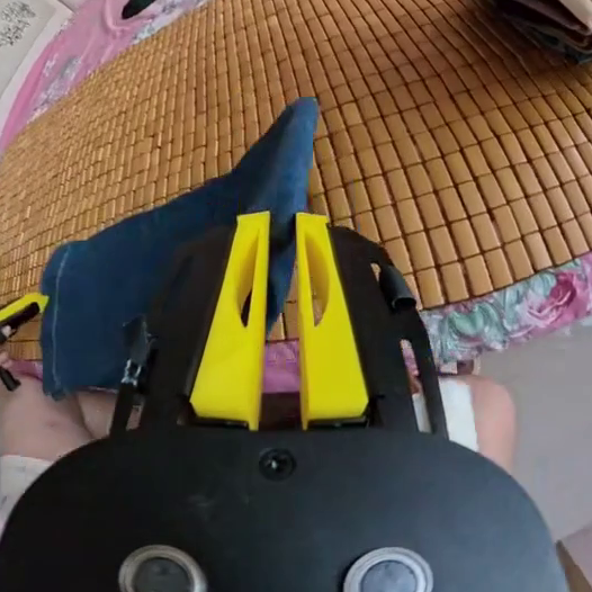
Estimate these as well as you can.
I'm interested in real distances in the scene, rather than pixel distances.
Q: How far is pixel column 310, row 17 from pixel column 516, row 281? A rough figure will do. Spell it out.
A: fifty-five centimetres
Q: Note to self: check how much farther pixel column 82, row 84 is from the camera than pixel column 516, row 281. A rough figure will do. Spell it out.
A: forty-one centimetres
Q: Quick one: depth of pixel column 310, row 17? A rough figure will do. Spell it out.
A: forty-two centimetres
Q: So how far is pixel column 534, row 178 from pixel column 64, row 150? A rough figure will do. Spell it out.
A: ninety-seven centimetres
